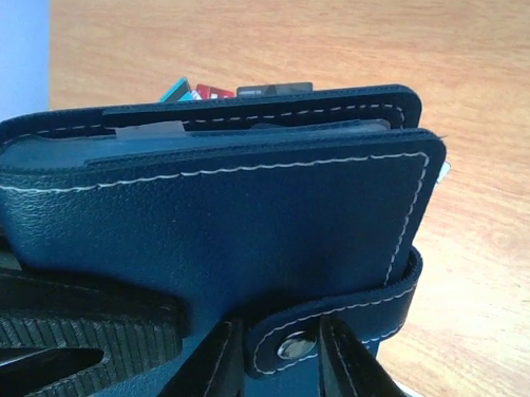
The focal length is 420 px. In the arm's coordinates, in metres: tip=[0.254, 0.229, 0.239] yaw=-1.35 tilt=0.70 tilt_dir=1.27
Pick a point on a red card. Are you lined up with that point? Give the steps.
Red card: at (203, 88)
Going straight down, the gripper lands at: (281, 340)
Error right in the image: about -0.266 m
Error up in the image: about 0.098 m
Image right, in the arm's axes = (cos(yaw), sin(yaw)) = (cos(-1.35), sin(-1.35)) = (0.219, -0.976)
Image up, in the arm's axes = (-sin(yaw), cos(yaw)) = (0.976, 0.219)
Move = error right * image right + error up * image up = -0.266 * (0.219, -0.976) + 0.098 * (0.976, 0.219) = (0.037, 0.281) m
Goal = tip + move = (0.254, 0.229) + (0.037, 0.281) = (0.291, 0.510) m
Length of the move = sqrt(0.037^2 + 0.281^2) = 0.283 m
Lined up (within 0.02 m)? 0.283 >= 0.02, so no
